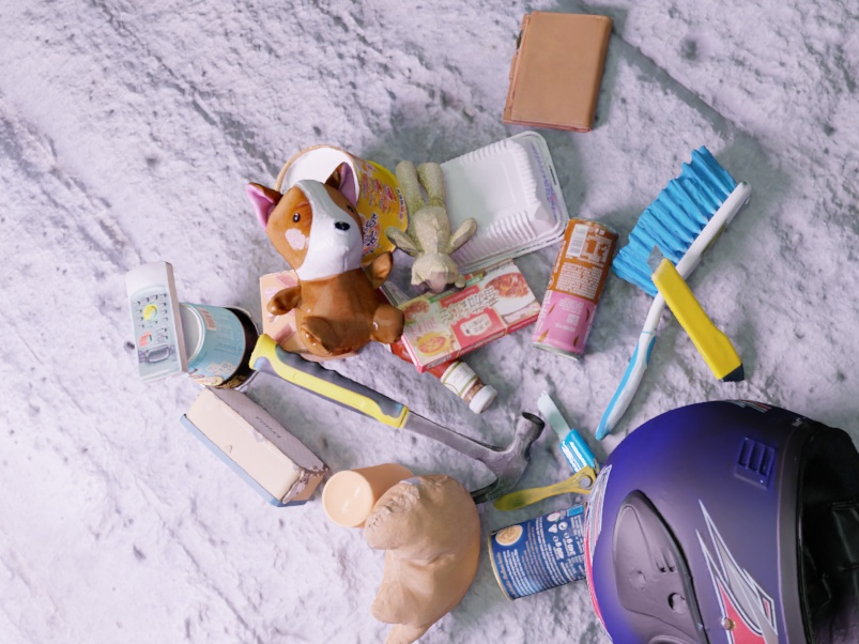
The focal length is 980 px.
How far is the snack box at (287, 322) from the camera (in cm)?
113.8
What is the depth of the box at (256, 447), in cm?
114.7
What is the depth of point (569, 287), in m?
1.029
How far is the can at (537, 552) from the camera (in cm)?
102.1
